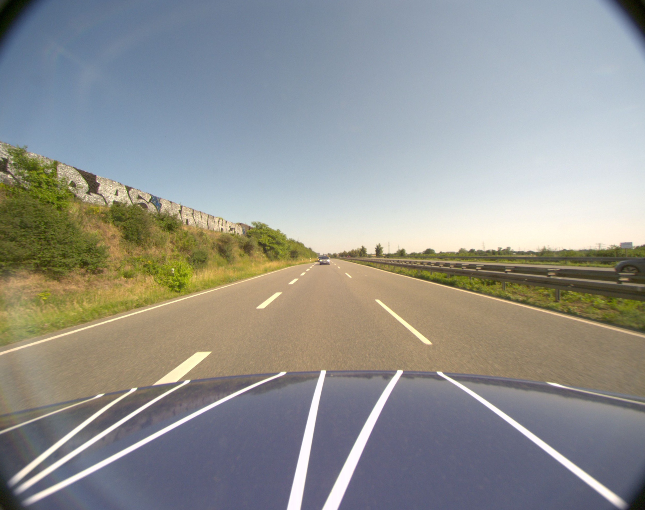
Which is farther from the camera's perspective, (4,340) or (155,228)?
(155,228)

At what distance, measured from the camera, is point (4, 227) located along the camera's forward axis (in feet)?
24.3

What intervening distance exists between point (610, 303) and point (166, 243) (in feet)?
74.0

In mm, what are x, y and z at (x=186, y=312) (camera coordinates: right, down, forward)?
(-4410, 1766, 7265)

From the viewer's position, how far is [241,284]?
1499 cm

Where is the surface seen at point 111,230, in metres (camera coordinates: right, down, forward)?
(-12.84, -1.60, 13.68)

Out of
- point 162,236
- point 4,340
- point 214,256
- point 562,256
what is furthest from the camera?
point 562,256

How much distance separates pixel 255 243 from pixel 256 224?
1288cm

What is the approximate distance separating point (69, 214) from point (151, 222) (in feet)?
13.7

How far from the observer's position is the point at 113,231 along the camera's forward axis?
13.6 metres

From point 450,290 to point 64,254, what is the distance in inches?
619

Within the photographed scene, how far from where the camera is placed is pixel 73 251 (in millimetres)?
9211

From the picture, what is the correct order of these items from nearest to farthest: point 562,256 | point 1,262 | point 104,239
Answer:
point 1,262 < point 104,239 < point 562,256

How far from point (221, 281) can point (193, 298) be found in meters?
4.45

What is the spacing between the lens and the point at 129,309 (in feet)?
24.2

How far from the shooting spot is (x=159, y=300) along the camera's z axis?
29.5ft

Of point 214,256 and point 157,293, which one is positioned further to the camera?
point 214,256

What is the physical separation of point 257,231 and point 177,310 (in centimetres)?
3564

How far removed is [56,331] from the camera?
534 centimetres

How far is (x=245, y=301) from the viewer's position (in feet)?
29.0

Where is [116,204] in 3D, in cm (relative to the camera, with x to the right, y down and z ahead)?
(-1326, -336, 1445)

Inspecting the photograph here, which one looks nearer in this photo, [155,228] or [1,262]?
[1,262]

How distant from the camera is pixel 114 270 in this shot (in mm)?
11539
